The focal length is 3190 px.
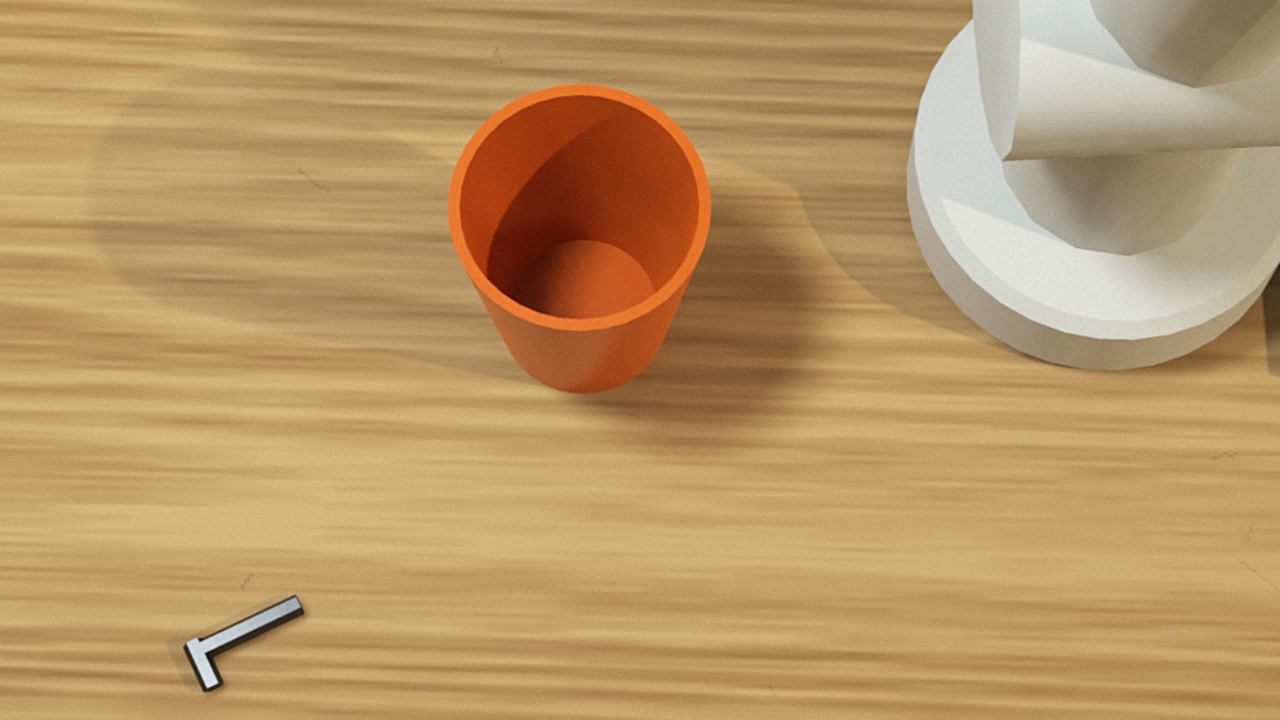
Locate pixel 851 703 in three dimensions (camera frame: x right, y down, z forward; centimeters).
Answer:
(5.7, 9.3, 86.5)

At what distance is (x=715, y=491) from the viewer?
0.883 meters

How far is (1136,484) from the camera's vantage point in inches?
34.81

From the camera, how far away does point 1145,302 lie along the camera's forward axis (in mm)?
864

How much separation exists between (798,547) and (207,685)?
16.5 cm

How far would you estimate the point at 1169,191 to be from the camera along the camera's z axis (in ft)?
2.706

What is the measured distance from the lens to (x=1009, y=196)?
2.865 feet

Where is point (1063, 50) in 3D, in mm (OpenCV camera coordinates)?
(98, -72, 738)

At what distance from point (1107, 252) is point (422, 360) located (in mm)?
192

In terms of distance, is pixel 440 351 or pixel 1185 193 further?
pixel 440 351

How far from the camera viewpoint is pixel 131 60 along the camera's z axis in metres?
0.923

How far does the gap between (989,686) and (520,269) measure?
17.4 cm

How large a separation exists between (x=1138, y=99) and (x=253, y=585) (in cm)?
28.5

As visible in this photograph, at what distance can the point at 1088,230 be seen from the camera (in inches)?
33.64

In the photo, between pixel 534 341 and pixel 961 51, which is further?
pixel 961 51

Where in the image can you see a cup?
[580, 230]

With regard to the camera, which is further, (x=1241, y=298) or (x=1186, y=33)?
(x=1241, y=298)

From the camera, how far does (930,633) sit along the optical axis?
0.871m
